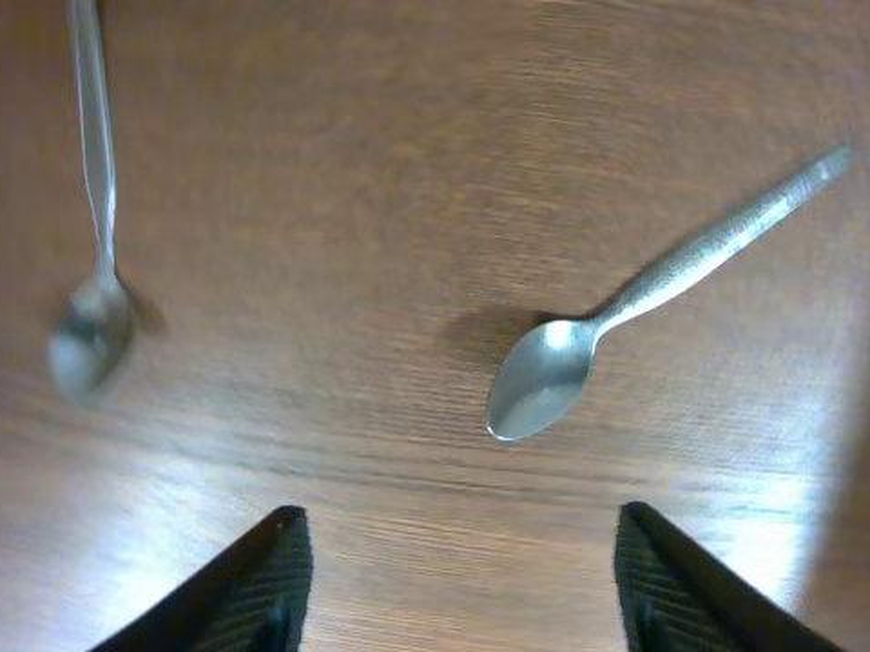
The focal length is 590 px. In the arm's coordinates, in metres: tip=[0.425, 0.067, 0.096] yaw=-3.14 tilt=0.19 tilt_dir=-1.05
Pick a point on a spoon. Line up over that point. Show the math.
Spoon: at (535, 390)
Where the gripper would land: (494, 339)
Error right in the picture ≈ 0.014 m
Error up in the picture ≈ -0.015 m
Picture right, in the arm's axes = (cos(yaw), sin(yaw)) = (cos(-3.14), sin(-3.14)) = (-1.000, -0.002)
Picture up, in the arm's axes = (-sin(yaw), cos(yaw)) = (0.002, -1.000)
Move = error right * picture right + error up * picture up = 0.014 * (-1.000, -0.002) + (-0.015) * (0.002, -1.000) = (-0.014, 0.015) m
Target = tip + move = (0.425, 0.067) + (-0.014, 0.015) = (0.411, 0.082) m
Distance to move = sqrt((-0.014)^2 + 0.015^2) = 0.021 m
Already lined up (within 0.02 m)? 0.021 >= 0.02, so no
